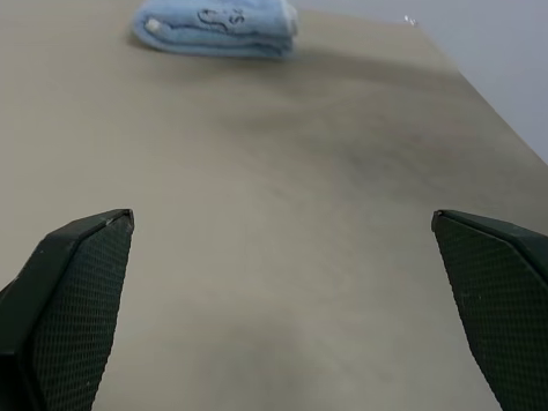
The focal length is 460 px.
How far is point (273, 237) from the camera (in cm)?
23.1
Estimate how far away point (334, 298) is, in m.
0.203
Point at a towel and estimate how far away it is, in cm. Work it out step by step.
Pixel: (193, 15)
Endpoints: (136, 12), (296, 22)
Size in pixels = sqrt((296 - 136)**2 + (22 - 12)**2) = 160 px
Actual size ~ 14.9 cm
Distance = focal length * actual size / size in pixels = 460 * 14.9 / 160 = 42.8 cm
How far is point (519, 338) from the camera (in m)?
0.072
